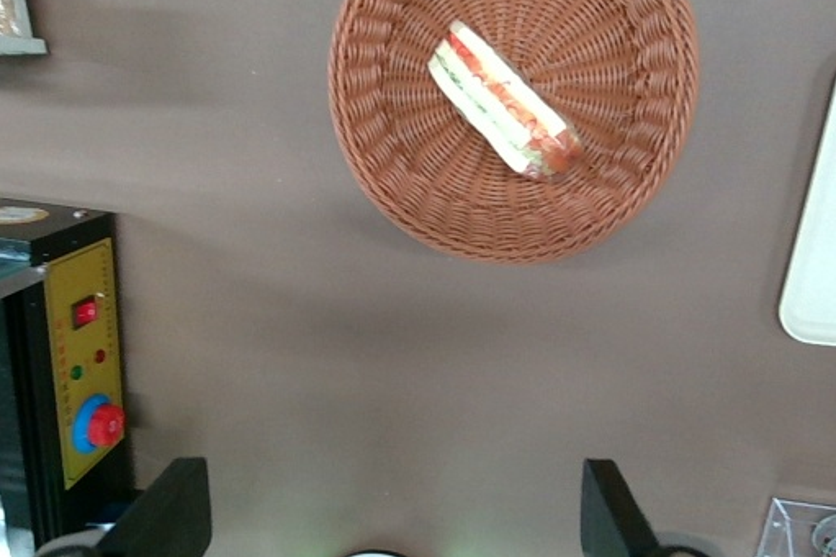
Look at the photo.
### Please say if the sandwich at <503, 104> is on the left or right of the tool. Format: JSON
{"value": "right"}

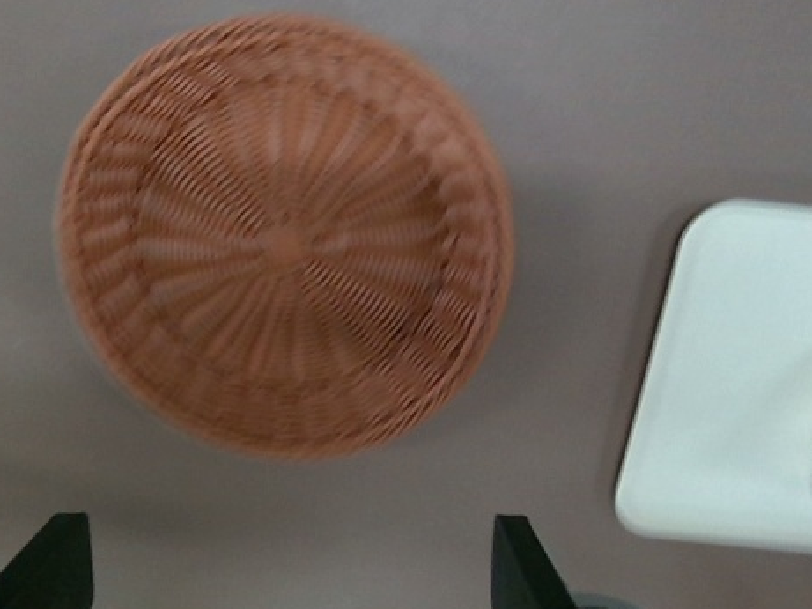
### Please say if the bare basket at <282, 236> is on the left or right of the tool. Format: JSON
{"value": "left"}

